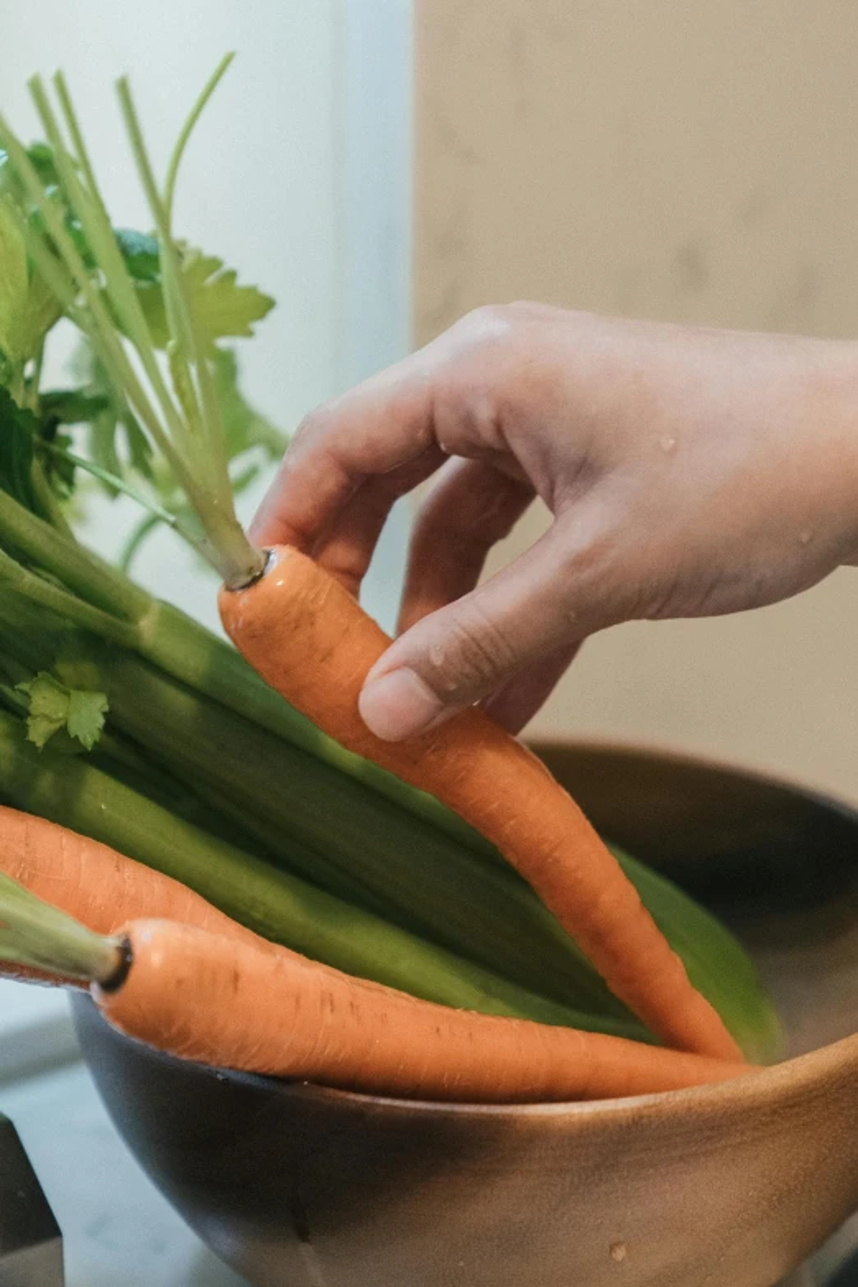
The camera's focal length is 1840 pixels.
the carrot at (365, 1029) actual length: 145 mm
